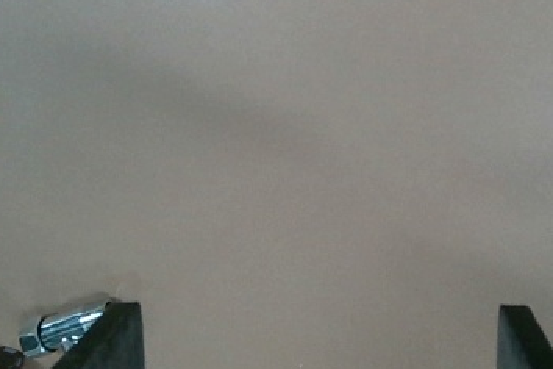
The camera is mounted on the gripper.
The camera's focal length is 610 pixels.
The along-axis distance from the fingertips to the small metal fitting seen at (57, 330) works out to 8.3 in.
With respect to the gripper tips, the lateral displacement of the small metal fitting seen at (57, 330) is 7.1 in left.
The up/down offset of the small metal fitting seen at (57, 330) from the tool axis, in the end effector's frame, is 3.8 in down.
